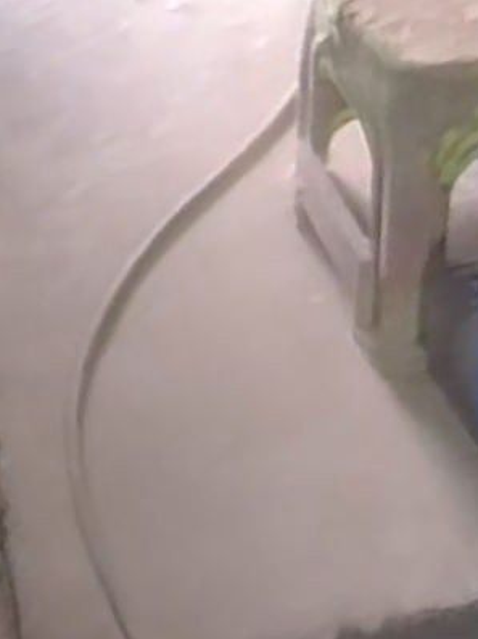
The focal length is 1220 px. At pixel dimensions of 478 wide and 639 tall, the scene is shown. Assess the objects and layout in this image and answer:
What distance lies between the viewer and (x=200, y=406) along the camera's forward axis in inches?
66.53

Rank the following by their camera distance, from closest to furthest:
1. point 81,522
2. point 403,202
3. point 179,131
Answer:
point 403,202
point 81,522
point 179,131

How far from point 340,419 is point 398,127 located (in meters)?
0.429

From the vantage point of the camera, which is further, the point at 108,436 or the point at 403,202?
the point at 108,436

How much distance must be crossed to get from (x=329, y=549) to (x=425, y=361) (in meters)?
0.313

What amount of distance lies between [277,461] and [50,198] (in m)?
0.610

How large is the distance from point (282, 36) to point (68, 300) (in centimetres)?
60.3

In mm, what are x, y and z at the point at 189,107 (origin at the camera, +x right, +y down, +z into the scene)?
(-82, -351, 2014)

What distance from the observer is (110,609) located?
1.555m

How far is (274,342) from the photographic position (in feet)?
5.616

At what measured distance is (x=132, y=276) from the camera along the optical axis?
184.6 centimetres

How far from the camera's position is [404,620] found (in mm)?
1547

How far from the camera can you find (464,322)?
1711mm

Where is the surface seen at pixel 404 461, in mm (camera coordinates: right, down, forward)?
(221, 188, 1610)

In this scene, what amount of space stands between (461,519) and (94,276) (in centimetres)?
66.2

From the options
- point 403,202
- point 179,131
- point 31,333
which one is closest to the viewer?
point 403,202

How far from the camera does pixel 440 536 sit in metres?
1.581

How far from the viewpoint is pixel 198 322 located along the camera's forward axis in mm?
1762

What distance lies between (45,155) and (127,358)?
0.434m

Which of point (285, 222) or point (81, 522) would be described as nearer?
point (81, 522)

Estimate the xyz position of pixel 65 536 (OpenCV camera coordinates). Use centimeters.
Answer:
(-22.6, 28.5, 162.5)

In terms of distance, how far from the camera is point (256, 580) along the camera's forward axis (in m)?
1.585

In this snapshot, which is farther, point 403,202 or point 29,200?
point 29,200
